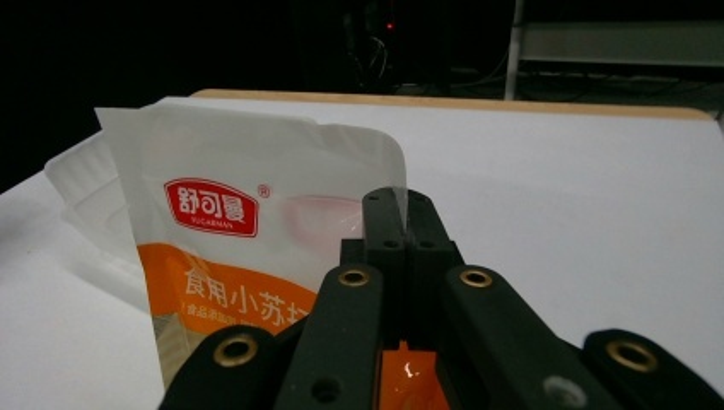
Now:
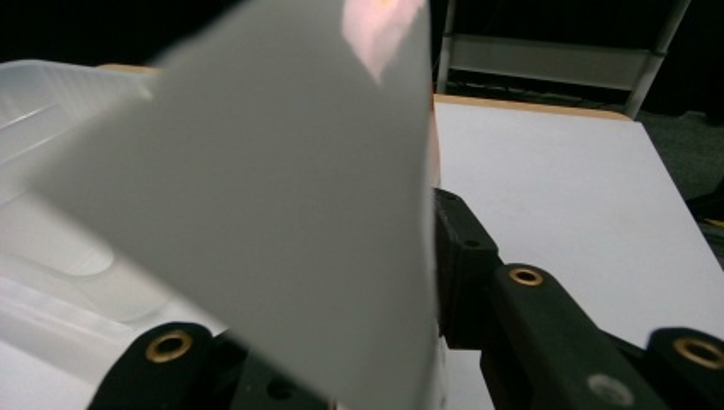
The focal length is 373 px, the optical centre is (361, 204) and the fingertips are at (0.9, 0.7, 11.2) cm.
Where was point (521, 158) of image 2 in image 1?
[576, 164]
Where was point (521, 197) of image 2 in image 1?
[570, 205]
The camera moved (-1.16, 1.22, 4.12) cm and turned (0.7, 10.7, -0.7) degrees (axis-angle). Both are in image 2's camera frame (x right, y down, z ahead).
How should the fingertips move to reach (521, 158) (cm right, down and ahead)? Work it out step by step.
In image 1: (576, 164)
Lens distortion: small
Corrected for the turn = (576, 164) rotated by (-0.7, -10.7, 0.7) degrees = (492, 174)
Parallax in x = 492 - 521 = -29 px
Pixels from centre = 492 - 361 = 131 px
Depth = (focal length × move right - pixels from centre × move ahead) / parallax = (373 × (-1.16) - 131 × 4.12) / (-29) = (-432.68 - 539.72) / (-29) = -972.4 / (-29) = 33.5 cm
Right of the camera = (x - centre x) × depth / focal length = (521 - 361) × 33.5 / 373 = 14.4 cm
Down from the camera = (y - centre y) × depth / focal length = (158 - 204) × 33.5 / 373 = -4.1 cm
From the fingertips = (right, down, depth) - fingertips = (14.4, -4.1, 33.5) - (0.9, 0.7, 11.2) = (13.5, -4.8, 22.3) cm
If I closed now, would that point be between the fingertips? no
